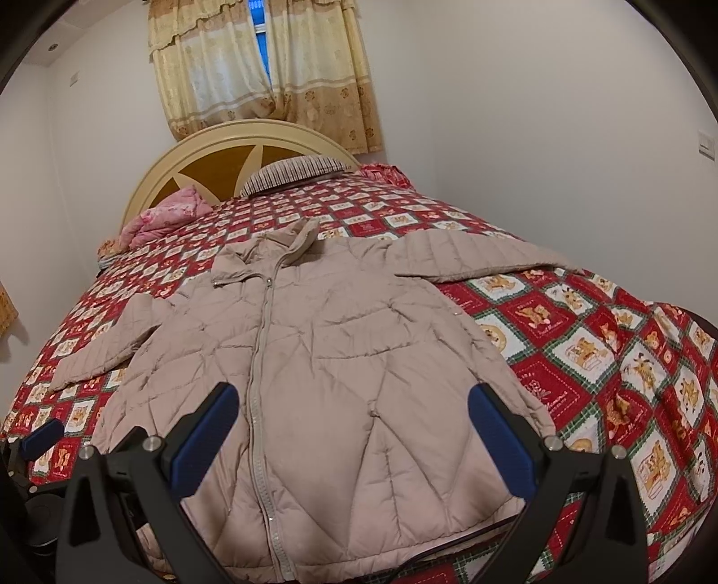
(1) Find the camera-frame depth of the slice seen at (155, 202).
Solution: This photo doesn't show any slice.
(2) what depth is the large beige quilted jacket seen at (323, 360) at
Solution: The depth is 243 millimetres.
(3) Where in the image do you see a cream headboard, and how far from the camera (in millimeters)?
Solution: (225, 153), 1397 millimetres
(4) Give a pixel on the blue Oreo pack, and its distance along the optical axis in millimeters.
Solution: The camera can't see the blue Oreo pack from here.
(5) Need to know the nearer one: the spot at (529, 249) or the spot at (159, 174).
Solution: the spot at (529, 249)
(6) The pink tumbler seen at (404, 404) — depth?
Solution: No pink tumbler in view, so I can't say.
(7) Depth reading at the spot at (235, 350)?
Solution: The depth is 272 millimetres.
